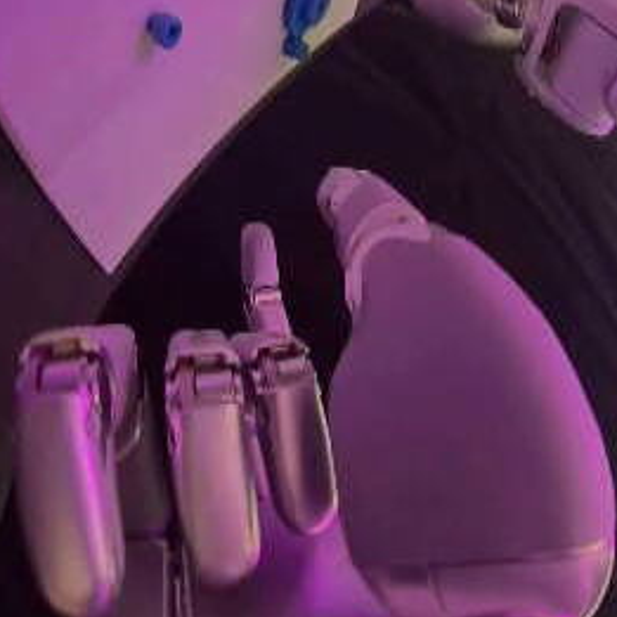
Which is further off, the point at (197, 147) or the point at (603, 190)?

The point at (603, 190).

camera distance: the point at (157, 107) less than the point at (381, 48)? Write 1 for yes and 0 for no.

1

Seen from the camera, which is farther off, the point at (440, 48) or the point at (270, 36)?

The point at (440, 48).

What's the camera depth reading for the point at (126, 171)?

Around 18.6 centimeters.

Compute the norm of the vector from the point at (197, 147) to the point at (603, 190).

Around 172.4 centimeters.

